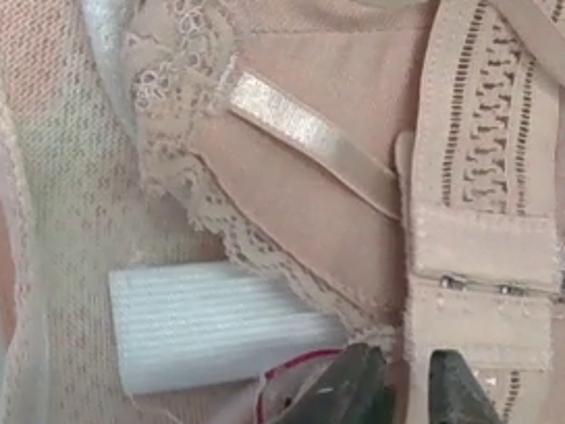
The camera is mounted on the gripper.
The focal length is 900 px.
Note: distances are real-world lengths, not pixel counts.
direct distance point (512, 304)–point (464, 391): 52 millimetres
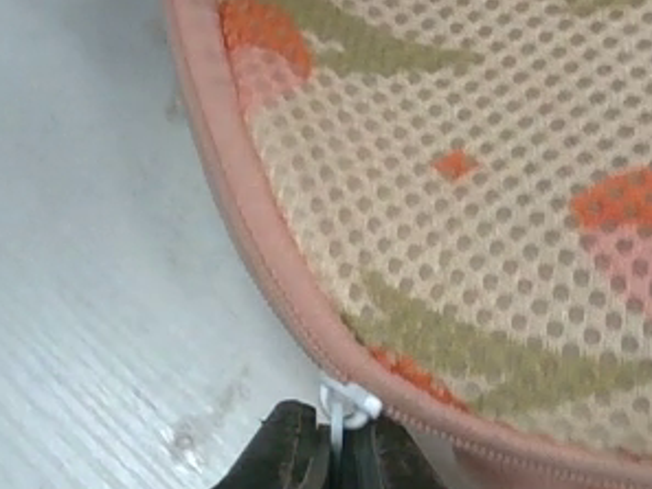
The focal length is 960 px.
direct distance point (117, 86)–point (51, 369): 62 millimetres
